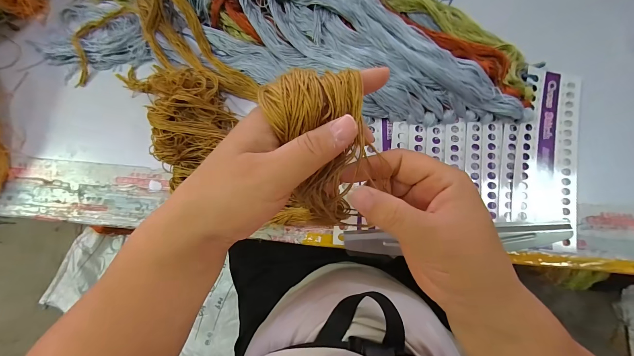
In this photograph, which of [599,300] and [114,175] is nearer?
[114,175]

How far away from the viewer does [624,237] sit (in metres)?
0.356

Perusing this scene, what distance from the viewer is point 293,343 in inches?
12.01

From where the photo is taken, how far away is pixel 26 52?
0.382m

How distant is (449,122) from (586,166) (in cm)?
29.5

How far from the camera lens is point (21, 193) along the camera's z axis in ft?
1.182

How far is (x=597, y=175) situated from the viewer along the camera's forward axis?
17.39 inches

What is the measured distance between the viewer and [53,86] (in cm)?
38.4

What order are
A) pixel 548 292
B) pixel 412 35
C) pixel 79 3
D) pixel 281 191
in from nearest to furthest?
pixel 281 191, pixel 412 35, pixel 79 3, pixel 548 292

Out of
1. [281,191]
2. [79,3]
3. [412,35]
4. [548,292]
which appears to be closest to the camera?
[281,191]

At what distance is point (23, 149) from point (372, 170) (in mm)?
485

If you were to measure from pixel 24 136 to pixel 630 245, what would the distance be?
840mm

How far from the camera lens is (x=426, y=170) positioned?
0.174 meters

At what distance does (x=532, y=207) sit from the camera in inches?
14.02

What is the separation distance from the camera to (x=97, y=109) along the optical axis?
37.9cm

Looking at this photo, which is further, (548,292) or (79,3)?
(548,292)

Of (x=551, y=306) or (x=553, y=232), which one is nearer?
(x=553, y=232)

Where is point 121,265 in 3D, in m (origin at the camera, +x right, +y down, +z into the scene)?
(-0.126, 0.056, 0.173)

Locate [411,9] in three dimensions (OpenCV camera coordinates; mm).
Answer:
(136, -243, 386)

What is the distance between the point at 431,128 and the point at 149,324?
0.371 meters

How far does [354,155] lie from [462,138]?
0.268 meters

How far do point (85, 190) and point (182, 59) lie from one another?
0.727ft

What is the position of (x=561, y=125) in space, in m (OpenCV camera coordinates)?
(0.336, -0.072, 0.368)
